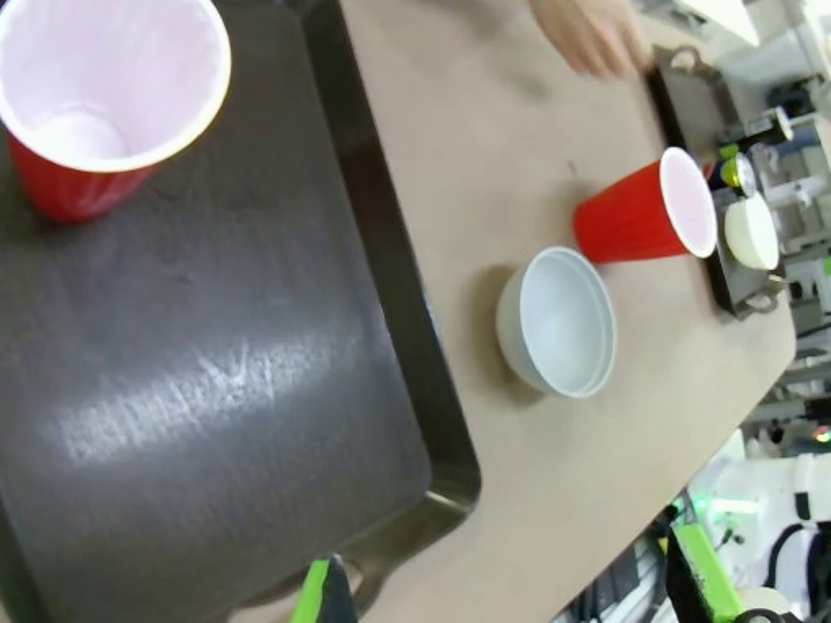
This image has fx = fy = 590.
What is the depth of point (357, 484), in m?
0.353
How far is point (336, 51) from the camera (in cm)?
36.2
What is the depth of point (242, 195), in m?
0.330
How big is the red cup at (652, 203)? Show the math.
Physical span ≈ 12.3 cm
Opposite edges: (576, 209), (712, 200)
Span in pixels = √((712 - 576)² + (209 - 200)²) = 136 px
